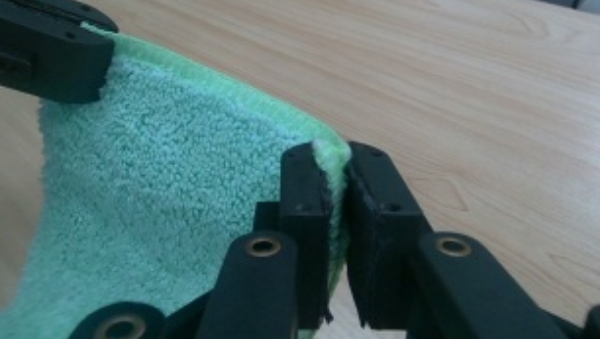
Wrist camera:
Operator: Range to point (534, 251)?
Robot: about 18.7 cm
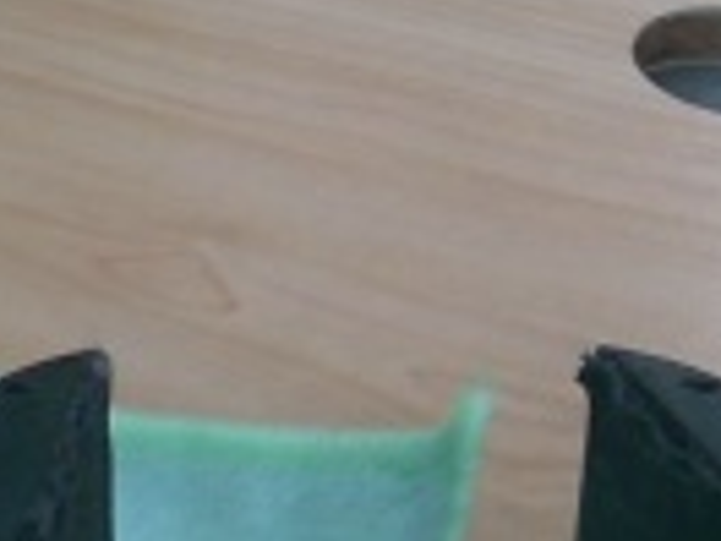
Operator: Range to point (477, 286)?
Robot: about 24.5 cm
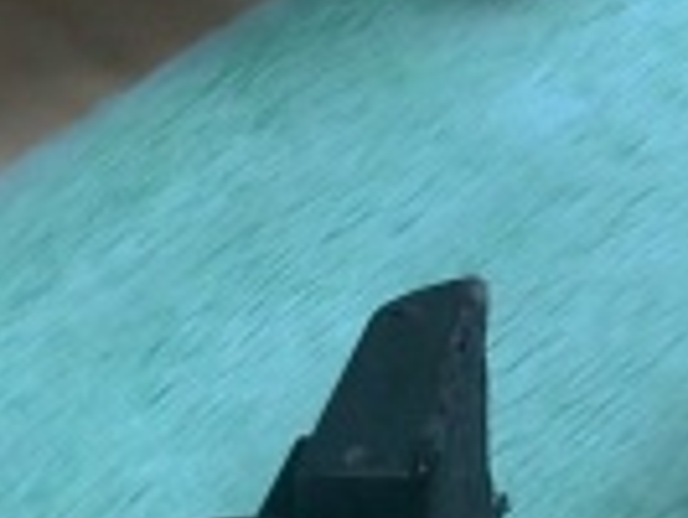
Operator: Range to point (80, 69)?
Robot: about 20.5 cm
